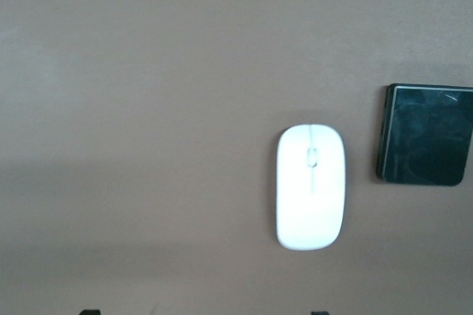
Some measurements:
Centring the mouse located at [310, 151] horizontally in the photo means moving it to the left.
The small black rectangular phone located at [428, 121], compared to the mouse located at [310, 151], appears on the right side in the image.
